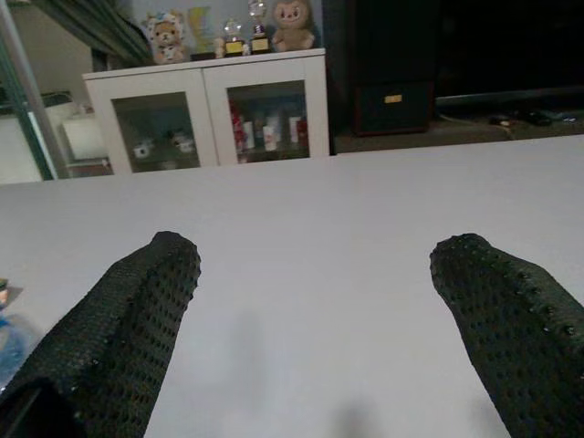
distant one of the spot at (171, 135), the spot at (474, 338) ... The spot at (171, 135)
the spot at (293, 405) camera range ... 222 mm
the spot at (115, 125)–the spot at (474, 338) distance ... 1238 mm
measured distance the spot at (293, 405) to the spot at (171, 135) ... 1073 mm
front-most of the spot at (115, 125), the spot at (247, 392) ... The spot at (247, 392)
